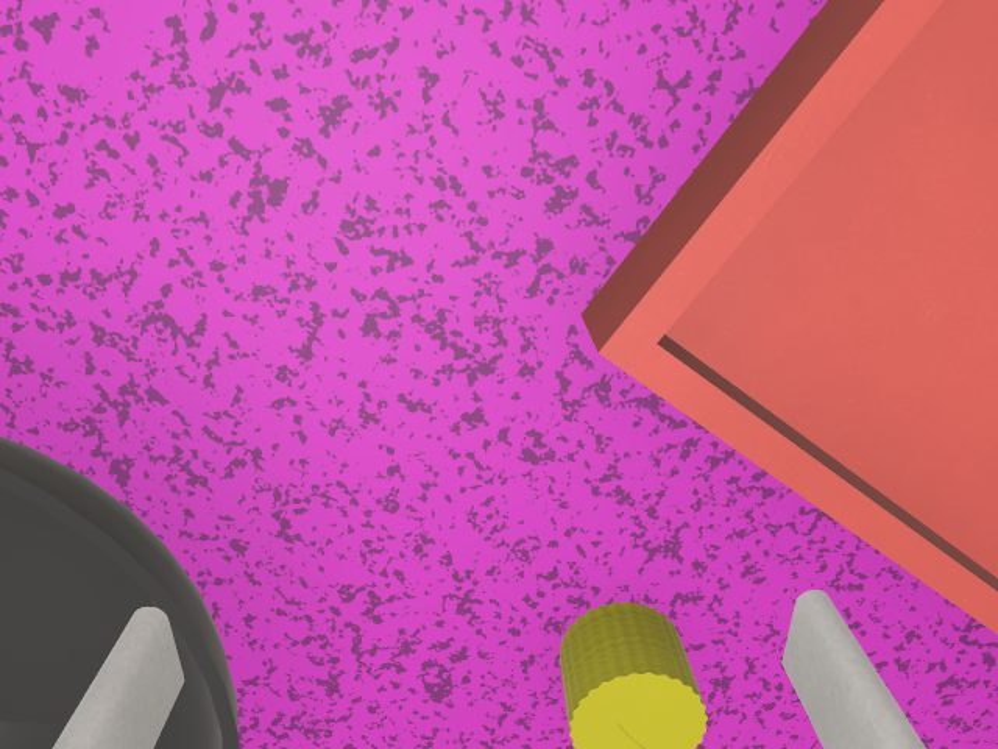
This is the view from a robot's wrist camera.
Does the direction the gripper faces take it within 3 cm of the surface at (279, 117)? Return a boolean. False
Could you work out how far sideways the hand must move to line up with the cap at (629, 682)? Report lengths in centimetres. right 3.0
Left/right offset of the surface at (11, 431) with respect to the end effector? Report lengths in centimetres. left 10.0
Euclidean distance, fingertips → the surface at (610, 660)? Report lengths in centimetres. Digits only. 6.5
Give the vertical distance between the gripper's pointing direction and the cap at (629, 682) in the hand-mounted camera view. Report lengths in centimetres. down 4.6
